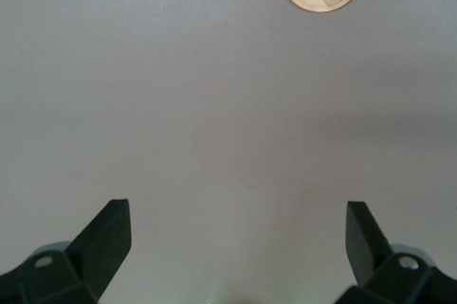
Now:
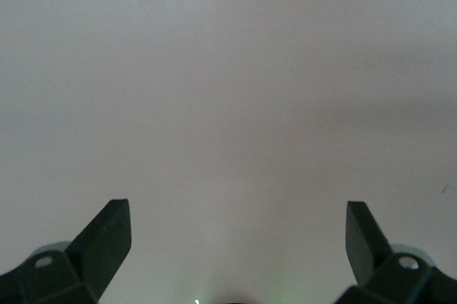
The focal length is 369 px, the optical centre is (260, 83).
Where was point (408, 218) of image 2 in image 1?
[421, 232]
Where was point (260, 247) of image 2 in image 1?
[272, 256]
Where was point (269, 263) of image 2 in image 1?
[281, 272]
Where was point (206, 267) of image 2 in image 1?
[218, 273]
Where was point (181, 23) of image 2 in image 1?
[205, 31]
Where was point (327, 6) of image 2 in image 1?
[348, 19]
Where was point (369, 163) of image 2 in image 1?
[384, 176]
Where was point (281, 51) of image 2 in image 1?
[301, 62]
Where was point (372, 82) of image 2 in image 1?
[390, 96]
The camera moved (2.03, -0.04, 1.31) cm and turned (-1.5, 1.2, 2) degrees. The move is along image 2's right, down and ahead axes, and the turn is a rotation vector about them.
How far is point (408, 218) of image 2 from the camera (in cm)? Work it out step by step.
Match in image 1: (421, 232)
Lens distortion: small
Corrected for the turn = (421, 232) rotated by (1.5, -1.2, -2) degrees = (415, 214)
Shift in x = 415 - 408 = 7 px, too small to triangulate
Estimated depth ≈ 67.6 cm
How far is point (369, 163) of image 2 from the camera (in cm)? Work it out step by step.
Match in image 1: (384, 176)
Lens distortion: small
Corrected for the turn = (384, 176) rotated by (1.5, -1.2, -2) degrees = (378, 161)
Shift in x = 378 - 369 = 9 px, too small to triangulate
Estimated depth ≈ 65.9 cm
